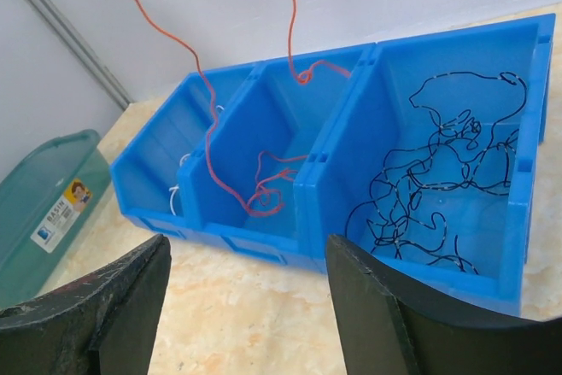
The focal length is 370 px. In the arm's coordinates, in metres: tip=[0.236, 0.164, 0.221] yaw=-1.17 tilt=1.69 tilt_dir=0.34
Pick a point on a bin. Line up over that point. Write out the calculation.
Bin: at (535, 110)
Going straight down, the gripper lands: below the picture
Offset right in the picture ≈ 0.170 m
Offset up in the picture ≈ 0.124 m
Picture right, in the arm's axes = (cos(yaw), sin(yaw)) = (cos(-1.17), sin(-1.17)) = (0.390, -0.921)
Picture up, in the arm's axes = (-sin(yaw), cos(yaw)) = (0.921, 0.390)
Move = offset right × picture right + offset up × picture up = 0.170 × (0.390, -0.921) + 0.124 × (0.921, 0.390) = (0.181, -0.108) m
New position = tip + move = (0.236, 0.164) + (0.181, -0.108) = (0.417, 0.056) m
Length of the move = √(0.181² + (-0.108)²) = 0.211 m
Lined up before moving (within 0.02 m)? 0.211 ≥ 0.02, so no
